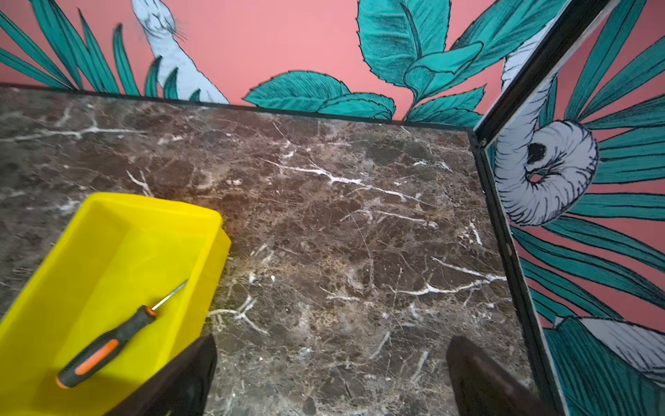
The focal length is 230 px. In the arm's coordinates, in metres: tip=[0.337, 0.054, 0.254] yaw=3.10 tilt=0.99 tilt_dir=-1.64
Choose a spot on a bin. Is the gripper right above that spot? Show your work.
Bin: pixel (118, 231)
Going straight down, the gripper lands at: (320, 354)
Gap right in the picture ≈ -0.284 m
Gap up in the picture ≈ 0.142 m
Picture right, in the arm's axes = (cos(yaw), sin(yaw)) = (cos(3.10), sin(3.10)) = (-0.999, 0.042)
Picture up, in the arm's axes = (-sin(yaw), cos(yaw)) = (-0.042, -0.999)
Move = gap right × picture right + gap up × picture up = -0.284 × (-0.999, 0.042) + 0.142 × (-0.042, -0.999) = (0.278, -0.154) m
Target = tip + move = (0.337, 0.054) + (0.278, -0.154) = (0.615, -0.100) m
Distance to move = √(0.278² + (-0.154)²) = 0.318 m
Lined up (within 0.02 m)? 0.318 ≥ 0.02, so no
